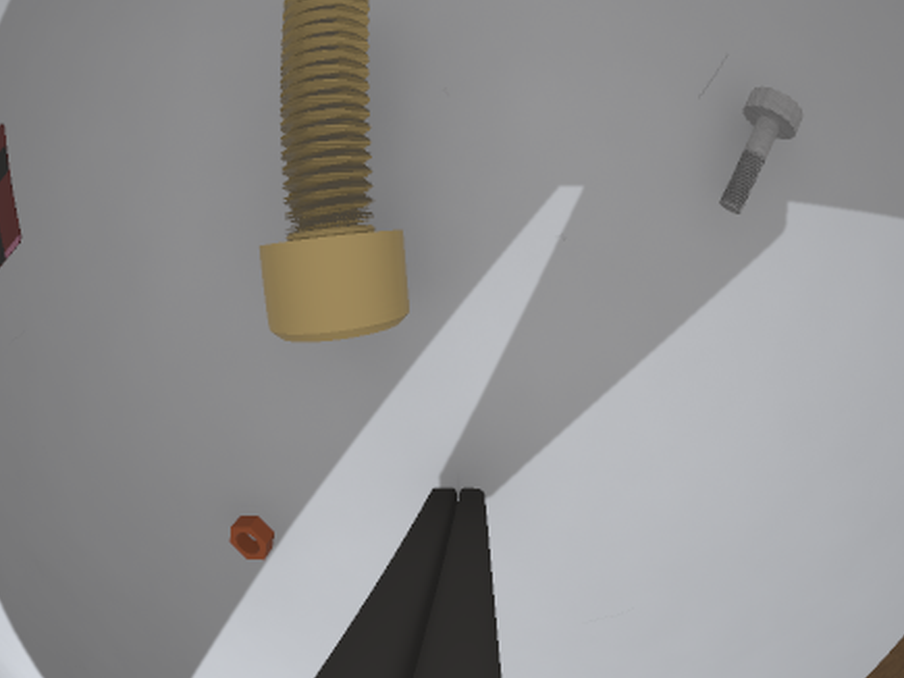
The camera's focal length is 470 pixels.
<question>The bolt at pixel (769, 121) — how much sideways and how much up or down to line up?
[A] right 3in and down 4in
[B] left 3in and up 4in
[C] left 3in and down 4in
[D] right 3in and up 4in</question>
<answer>[D] right 3in and up 4in</answer>
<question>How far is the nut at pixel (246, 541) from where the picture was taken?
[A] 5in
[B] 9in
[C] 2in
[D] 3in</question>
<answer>[A] 5in</answer>
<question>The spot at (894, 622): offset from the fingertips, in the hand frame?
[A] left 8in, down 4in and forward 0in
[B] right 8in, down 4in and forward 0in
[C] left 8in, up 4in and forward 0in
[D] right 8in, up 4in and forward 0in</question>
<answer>[B] right 8in, down 4in and forward 0in</answer>
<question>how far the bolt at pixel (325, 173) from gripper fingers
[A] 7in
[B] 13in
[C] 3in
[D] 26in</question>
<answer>[C] 3in</answer>
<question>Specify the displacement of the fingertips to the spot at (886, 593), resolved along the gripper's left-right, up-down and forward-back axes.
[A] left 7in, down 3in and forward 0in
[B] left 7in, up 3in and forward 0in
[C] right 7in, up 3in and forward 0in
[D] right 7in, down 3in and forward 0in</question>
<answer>[D] right 7in, down 3in and forward 0in</answer>
